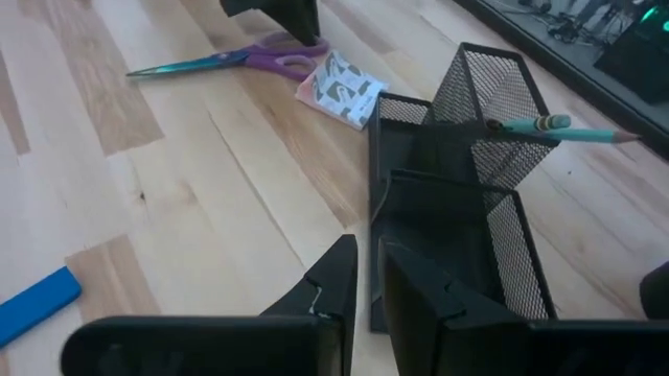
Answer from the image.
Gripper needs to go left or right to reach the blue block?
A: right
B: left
B
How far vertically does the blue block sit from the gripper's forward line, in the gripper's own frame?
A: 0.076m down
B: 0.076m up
A
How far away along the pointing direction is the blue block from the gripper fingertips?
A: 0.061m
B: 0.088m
A
